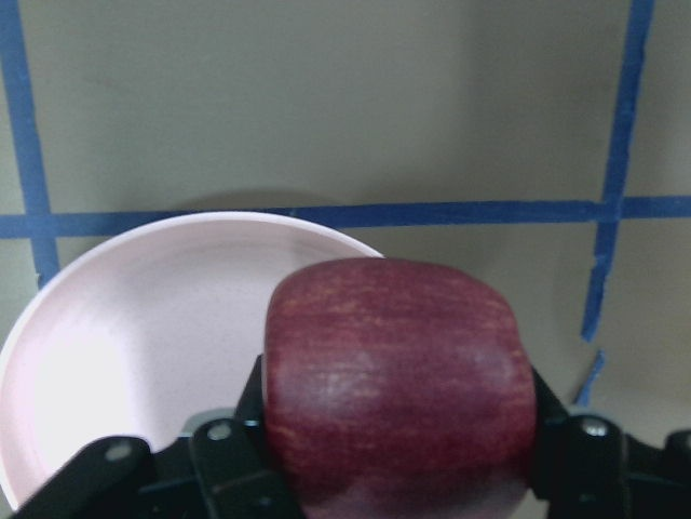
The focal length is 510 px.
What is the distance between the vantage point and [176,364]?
8.65 inches

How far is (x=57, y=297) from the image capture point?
0.187 metres

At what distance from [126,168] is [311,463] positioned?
148 mm

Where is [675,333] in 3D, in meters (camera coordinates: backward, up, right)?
(-0.242, -0.037, 0.155)

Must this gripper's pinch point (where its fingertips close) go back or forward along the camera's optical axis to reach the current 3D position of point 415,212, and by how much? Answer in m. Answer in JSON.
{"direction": "forward", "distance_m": 0.056}

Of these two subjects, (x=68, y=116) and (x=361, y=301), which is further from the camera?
(x=68, y=116)

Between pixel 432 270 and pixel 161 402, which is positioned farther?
pixel 161 402

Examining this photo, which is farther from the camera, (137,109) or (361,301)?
(137,109)

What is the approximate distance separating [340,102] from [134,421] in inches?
6.50

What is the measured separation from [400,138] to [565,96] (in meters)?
0.070

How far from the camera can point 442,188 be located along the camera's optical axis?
0.699 ft

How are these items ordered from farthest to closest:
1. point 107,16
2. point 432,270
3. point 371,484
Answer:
point 107,16 > point 432,270 > point 371,484

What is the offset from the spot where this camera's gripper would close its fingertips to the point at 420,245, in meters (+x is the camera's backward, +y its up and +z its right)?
(-0.060, 0.044, 0.017)

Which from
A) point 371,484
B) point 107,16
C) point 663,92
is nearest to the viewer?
point 371,484

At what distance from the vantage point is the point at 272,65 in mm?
194

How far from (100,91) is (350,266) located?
0.130 m

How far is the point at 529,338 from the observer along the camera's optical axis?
0.237 metres

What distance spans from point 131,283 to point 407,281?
0.126 m

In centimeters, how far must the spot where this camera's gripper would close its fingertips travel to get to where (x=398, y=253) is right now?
7.3

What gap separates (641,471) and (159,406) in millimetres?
192

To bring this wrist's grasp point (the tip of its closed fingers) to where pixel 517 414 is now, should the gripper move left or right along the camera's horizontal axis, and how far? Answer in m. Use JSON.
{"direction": "right", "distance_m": 0.025}

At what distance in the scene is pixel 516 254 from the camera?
8.82 inches

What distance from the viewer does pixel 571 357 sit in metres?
0.241

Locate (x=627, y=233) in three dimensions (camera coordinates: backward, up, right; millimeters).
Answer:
(-225, 11, 122)

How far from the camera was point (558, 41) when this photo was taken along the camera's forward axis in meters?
0.200

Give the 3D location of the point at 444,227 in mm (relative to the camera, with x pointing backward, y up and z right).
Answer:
(-218, 13, 39)

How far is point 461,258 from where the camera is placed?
0.223 metres
